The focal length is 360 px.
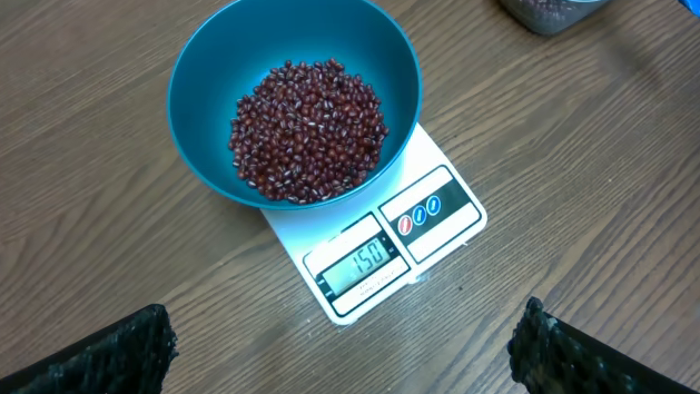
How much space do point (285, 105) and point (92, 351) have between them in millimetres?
241

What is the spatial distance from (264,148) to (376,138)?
87 millimetres

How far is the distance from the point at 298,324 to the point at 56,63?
37.0 cm

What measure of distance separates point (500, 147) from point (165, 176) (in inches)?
12.19

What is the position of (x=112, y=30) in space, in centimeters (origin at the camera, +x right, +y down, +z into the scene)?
(-25.5, -17.9, 38.5)

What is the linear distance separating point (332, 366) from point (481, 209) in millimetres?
173

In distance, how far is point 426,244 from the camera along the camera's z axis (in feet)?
0.954

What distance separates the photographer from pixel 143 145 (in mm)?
344

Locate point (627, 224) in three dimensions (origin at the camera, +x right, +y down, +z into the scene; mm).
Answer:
(237, 23, 306)

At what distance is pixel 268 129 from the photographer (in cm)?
28.3

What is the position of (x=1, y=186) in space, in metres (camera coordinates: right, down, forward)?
(-0.327, -0.010, 0.336)

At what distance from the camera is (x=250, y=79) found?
303mm

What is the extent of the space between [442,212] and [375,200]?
2.18 inches

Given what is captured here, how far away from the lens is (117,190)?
33.1 cm

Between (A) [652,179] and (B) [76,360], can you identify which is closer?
(B) [76,360]

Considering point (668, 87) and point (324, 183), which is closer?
point (324, 183)

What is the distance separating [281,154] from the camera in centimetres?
27.4

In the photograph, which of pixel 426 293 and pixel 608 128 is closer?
pixel 426 293

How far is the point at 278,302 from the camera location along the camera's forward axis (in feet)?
0.973

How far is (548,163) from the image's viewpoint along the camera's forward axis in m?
0.324

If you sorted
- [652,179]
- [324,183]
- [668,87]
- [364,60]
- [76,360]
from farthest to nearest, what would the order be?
[668,87], [652,179], [364,60], [324,183], [76,360]

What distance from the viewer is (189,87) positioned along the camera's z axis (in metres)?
0.257

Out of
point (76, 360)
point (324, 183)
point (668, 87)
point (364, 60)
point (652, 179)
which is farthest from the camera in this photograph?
point (668, 87)
